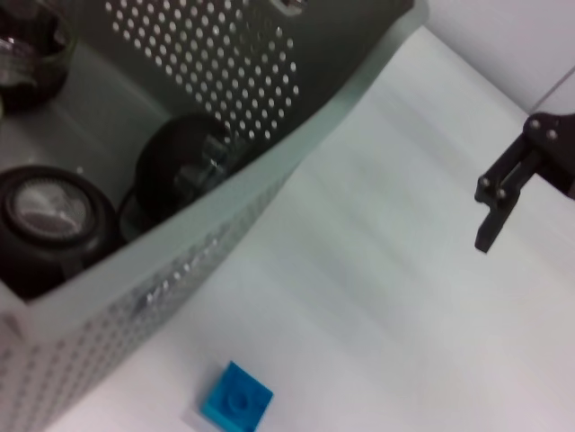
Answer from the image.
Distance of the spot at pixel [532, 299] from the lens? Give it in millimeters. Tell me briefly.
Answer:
About 528 mm.
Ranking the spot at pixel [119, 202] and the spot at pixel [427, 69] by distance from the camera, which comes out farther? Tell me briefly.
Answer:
The spot at pixel [427, 69] is the farther one.
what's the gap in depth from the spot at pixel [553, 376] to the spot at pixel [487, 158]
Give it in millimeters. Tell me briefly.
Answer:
Approximately 201 mm.
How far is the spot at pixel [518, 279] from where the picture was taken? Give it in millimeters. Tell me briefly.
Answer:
Somewhere near 538 mm.
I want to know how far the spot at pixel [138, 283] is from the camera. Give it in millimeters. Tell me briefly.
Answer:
Depth: 149 mm.
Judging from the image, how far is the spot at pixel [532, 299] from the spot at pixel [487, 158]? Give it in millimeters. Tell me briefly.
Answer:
I'd say 208 mm.
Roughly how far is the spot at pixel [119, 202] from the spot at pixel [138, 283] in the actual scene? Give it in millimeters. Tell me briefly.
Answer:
Roughly 221 mm.
